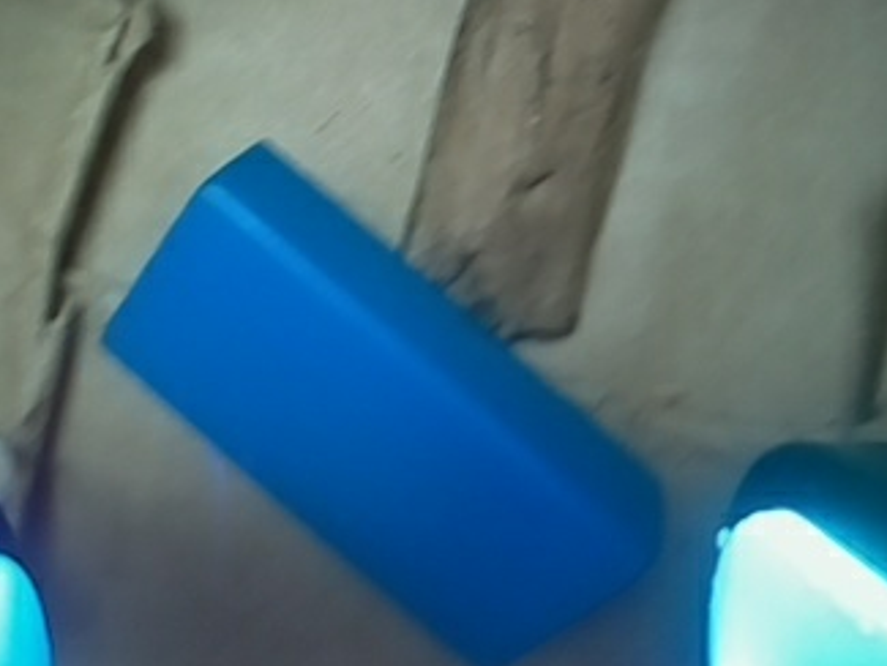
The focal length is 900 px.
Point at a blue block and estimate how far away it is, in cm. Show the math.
Position in the image: (277, 323)
Edges: (170, 232), (600, 603)
Size in pixels = √((600 - 170)² + (603 - 232)²) = 568 px
Real size ≈ 6.0 cm
Depth = focal length × real size / size in pixels = 900 × 6.0 / 568 = 9.5 cm
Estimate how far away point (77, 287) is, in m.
0.12
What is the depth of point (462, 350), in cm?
9.6
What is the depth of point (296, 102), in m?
0.12
